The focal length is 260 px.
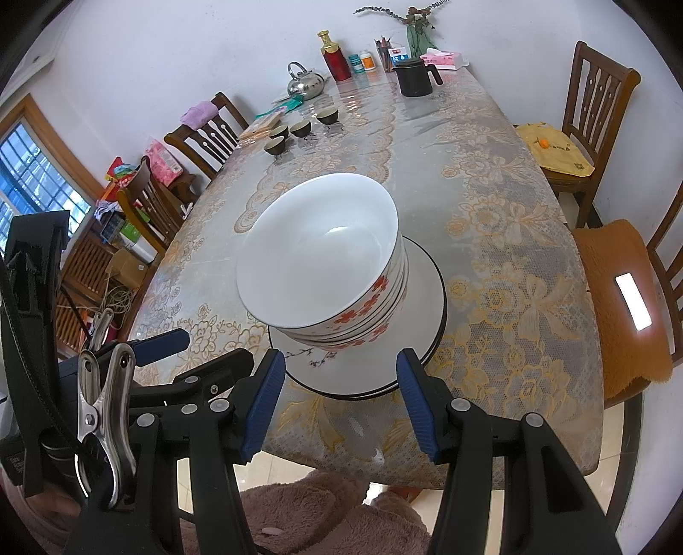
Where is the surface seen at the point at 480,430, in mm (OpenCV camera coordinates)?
(42, 43, 63)

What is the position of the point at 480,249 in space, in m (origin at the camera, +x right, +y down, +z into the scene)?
(0.164, -0.043, 0.279)

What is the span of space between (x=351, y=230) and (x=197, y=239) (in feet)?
1.548

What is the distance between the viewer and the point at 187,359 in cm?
35.3

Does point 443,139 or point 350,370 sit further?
point 443,139

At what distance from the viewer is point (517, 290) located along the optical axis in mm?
239

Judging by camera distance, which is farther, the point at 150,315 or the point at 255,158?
the point at 255,158

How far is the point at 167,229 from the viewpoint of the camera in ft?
3.100

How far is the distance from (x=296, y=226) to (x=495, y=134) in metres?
0.445

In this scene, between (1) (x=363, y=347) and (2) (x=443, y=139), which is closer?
(1) (x=363, y=347)

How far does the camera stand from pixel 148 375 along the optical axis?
370mm

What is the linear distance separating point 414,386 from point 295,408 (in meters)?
0.207

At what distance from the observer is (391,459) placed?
0.662 ft

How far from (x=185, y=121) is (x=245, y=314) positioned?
44.67 inches

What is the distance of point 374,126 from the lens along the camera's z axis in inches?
20.50

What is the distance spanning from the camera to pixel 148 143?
1.340 m

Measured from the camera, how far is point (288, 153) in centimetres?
58.2
